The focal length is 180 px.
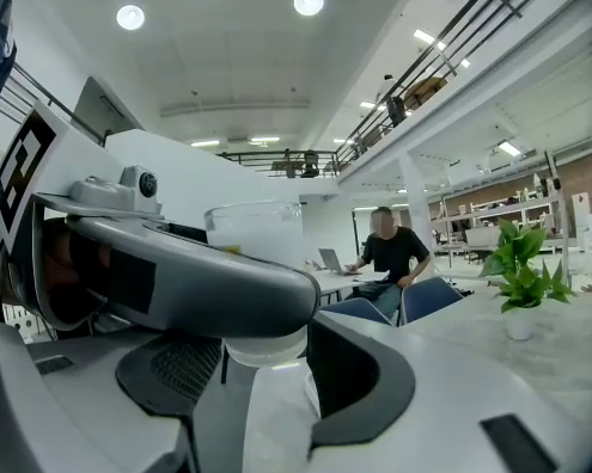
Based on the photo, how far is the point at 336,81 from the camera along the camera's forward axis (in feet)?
13.466

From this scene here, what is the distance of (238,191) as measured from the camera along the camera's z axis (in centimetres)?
290.1

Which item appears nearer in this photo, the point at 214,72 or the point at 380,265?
the point at 380,265

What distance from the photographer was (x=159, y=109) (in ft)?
13.810

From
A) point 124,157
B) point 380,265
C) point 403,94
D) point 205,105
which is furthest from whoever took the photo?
point 205,105

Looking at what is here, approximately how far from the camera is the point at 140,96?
303.4 cm

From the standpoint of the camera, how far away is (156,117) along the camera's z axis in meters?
4.162

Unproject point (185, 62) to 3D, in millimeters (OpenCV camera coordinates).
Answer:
(-2758, -4725, 3010)

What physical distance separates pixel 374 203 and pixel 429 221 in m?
5.114

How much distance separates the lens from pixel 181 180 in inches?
99.64

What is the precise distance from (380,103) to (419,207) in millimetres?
2264

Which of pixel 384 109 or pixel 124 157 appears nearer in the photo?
pixel 124 157

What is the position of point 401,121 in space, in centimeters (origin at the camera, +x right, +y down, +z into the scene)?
(207.9, -210.2, 289.7)

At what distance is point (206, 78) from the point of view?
3771mm

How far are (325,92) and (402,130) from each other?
11.590 feet

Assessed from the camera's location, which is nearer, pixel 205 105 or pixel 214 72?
pixel 214 72

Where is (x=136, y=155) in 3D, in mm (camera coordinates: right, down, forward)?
(-2834, -1452, 2294)

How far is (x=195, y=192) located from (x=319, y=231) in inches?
168.06

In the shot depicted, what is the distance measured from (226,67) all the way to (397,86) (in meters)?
4.483

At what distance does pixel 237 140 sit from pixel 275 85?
9.727 ft

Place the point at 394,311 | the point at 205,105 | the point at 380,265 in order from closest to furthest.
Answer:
the point at 394,311, the point at 380,265, the point at 205,105

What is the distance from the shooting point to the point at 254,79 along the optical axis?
4331 millimetres

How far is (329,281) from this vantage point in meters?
1.457
